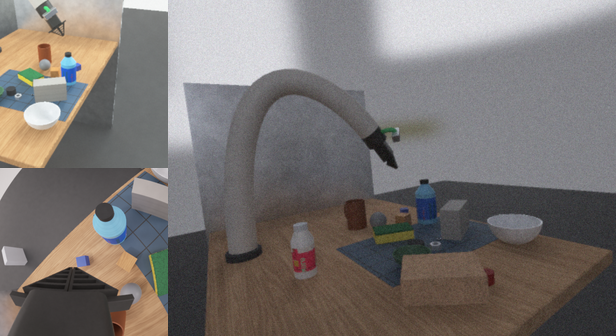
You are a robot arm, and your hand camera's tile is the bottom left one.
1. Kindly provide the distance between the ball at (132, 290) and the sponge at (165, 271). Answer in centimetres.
~9.9 centimetres
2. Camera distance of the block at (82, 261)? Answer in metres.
~0.284 metres
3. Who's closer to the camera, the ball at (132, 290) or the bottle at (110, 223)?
the bottle
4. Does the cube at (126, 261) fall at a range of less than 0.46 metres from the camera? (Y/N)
Y
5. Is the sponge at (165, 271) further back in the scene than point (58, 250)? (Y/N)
N
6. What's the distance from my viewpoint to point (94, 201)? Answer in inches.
~44.5 inches
